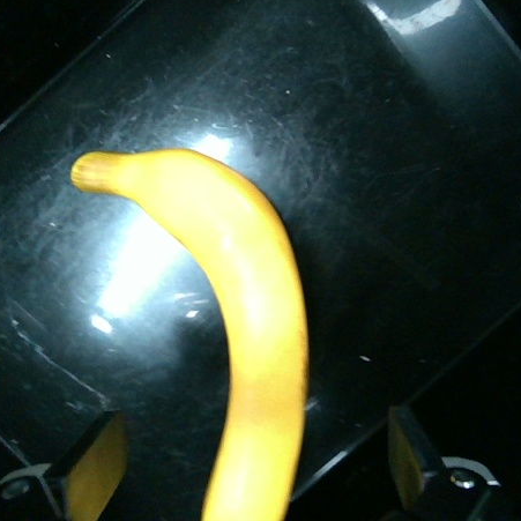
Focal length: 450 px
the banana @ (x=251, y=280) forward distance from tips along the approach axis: 1 centimetre
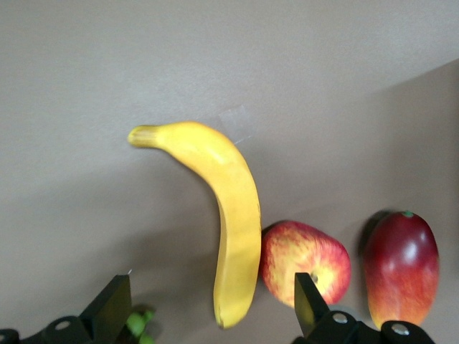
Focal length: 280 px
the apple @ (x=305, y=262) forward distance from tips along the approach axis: 5 centimetres
